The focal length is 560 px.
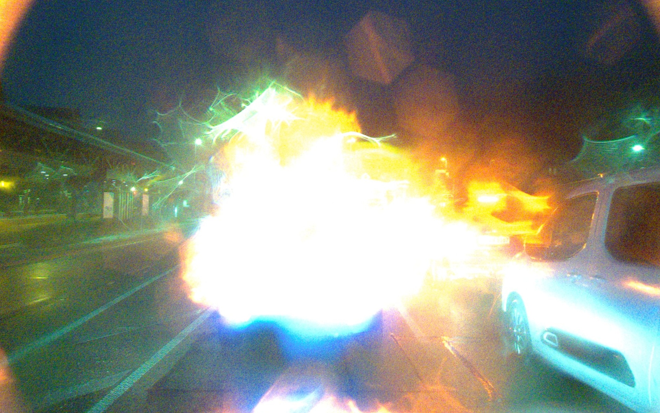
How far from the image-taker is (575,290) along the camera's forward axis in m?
4.41

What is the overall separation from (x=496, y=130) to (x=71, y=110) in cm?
2662

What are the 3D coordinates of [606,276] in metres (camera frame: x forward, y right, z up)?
(3.95, 1.94, -0.47)

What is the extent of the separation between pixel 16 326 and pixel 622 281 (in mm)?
6821

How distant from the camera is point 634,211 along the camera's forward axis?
393 cm

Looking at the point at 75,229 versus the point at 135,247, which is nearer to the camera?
the point at 135,247

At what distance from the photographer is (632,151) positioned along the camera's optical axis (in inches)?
153

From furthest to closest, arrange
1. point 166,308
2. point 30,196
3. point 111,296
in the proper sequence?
point 30,196 > point 111,296 > point 166,308

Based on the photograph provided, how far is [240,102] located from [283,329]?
18.9 metres

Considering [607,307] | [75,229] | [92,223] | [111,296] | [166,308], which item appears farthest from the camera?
[92,223]

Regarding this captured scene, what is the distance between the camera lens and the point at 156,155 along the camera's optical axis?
62.0 metres

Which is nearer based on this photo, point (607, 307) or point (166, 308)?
point (607, 307)

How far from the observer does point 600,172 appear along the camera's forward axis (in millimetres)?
4147

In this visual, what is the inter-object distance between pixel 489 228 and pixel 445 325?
2804 millimetres

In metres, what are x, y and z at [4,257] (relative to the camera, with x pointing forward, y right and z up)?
(14.79, -8.50, -1.26)

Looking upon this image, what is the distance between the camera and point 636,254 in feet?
11.9

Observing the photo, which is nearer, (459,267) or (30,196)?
(459,267)

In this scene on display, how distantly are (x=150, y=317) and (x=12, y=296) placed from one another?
136 inches

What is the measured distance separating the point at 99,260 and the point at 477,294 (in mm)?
10629

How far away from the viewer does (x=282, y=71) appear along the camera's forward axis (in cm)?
551

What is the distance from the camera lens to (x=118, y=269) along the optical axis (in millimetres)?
13274

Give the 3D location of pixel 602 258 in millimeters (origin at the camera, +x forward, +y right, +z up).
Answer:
(4055, 1974, -355)

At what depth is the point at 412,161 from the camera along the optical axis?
4968 centimetres
